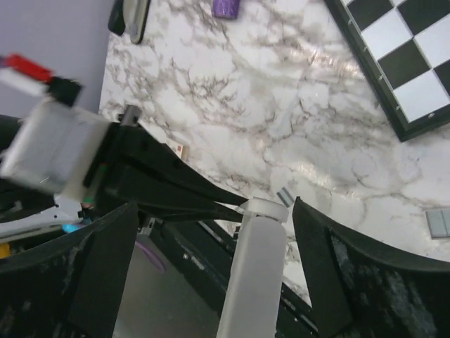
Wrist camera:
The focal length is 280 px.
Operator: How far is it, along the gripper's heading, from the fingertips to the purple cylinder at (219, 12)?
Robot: 0.343 metres
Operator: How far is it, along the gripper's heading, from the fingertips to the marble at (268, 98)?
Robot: 0.250 metres
